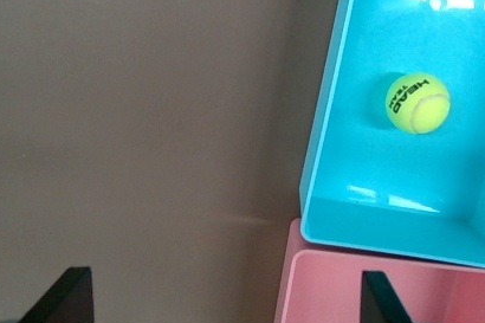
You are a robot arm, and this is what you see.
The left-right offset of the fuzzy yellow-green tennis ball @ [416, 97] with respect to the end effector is 6.8 in to the right.
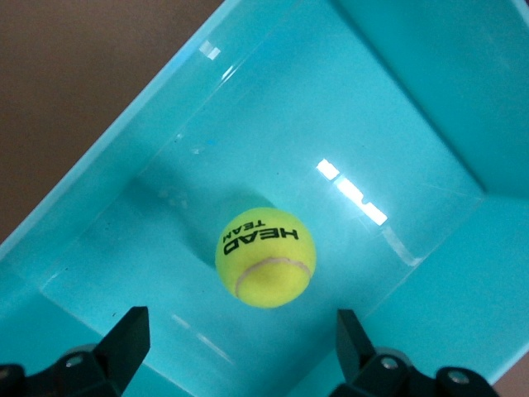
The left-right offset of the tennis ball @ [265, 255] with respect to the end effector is 0.4 in to the right.
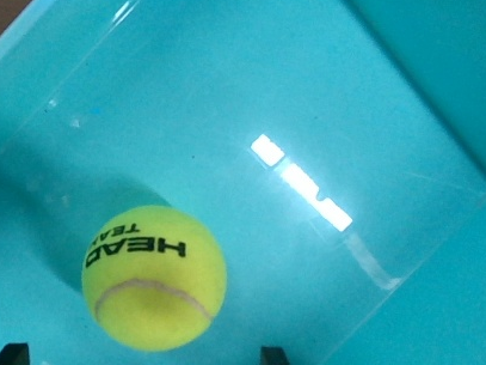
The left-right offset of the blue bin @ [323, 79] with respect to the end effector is 3.5 in to the right.
